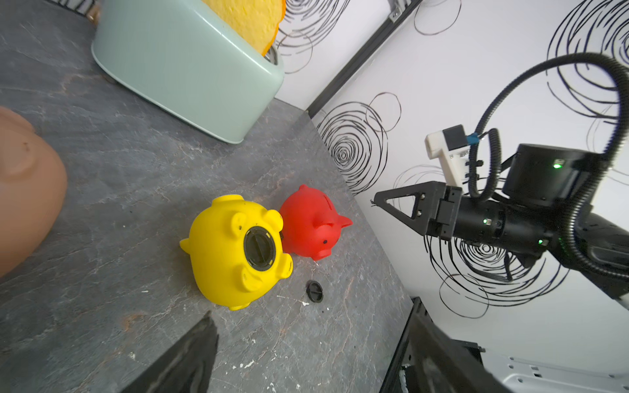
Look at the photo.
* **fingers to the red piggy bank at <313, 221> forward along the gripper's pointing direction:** 23.3cm
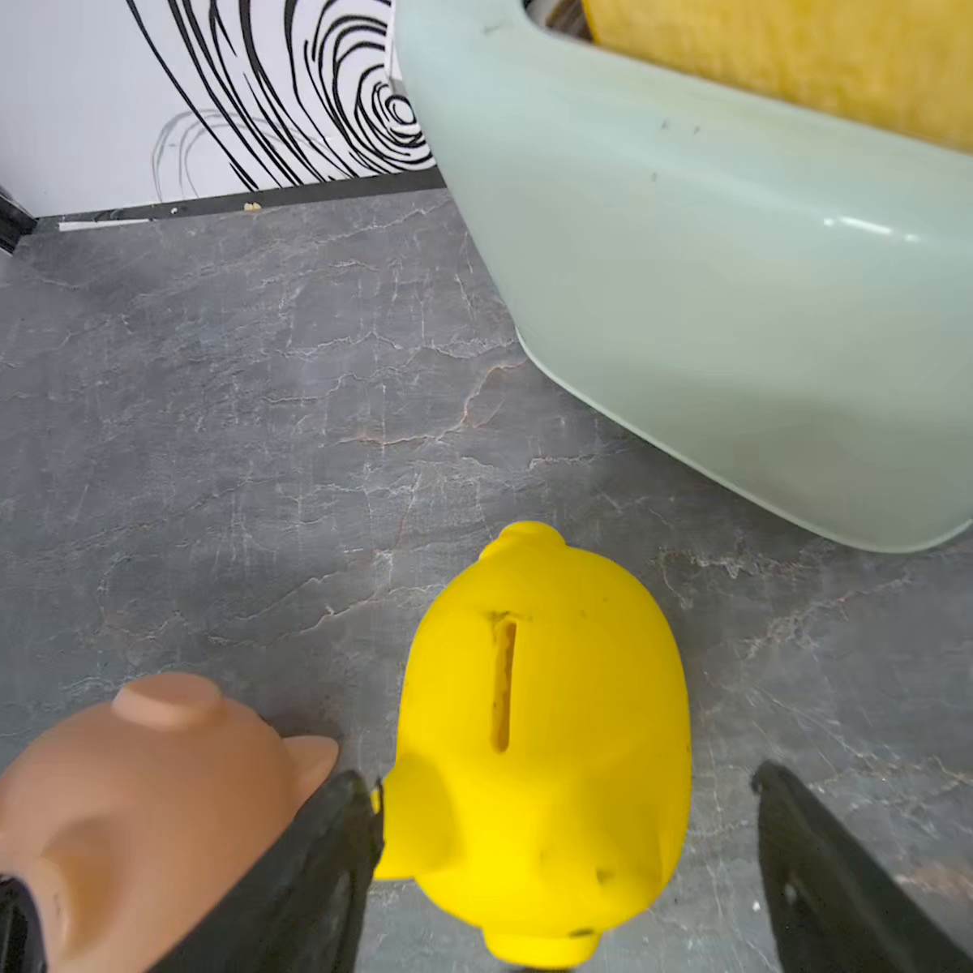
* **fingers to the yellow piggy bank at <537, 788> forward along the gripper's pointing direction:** 3.0cm
